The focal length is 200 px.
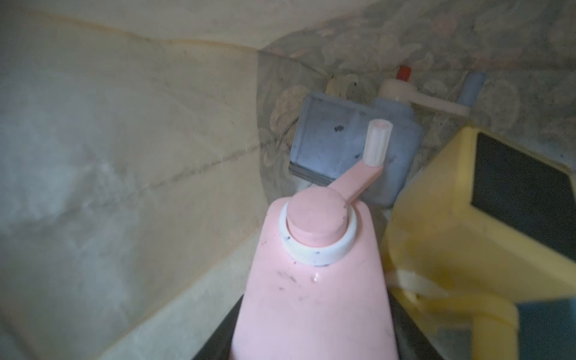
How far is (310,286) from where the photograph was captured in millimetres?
69

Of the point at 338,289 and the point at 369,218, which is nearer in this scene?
the point at 338,289

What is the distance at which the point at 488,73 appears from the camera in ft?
0.48

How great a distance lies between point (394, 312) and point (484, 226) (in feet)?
0.14

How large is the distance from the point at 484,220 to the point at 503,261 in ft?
0.05

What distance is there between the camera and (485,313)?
0.08 metres

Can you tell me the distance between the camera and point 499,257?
7.0 cm

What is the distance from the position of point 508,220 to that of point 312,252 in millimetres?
70

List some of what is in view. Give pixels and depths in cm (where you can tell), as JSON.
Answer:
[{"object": "glossy pink crank sharpener", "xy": [314, 296], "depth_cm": 6.6}, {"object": "dark square window", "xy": [521, 193]}, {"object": "scuffed blue sharpener", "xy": [343, 146]}]

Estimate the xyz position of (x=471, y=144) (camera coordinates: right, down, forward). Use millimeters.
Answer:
(84, -17, 95)

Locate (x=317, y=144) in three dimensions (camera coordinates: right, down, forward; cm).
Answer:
(2.0, -2.7, 15.8)

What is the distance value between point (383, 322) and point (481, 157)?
0.261ft

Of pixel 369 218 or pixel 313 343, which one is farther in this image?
pixel 369 218

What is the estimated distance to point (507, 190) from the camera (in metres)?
0.08

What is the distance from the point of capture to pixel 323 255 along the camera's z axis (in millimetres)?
71

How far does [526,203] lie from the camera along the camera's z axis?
0.247 feet

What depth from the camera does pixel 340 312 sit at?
2.49 inches
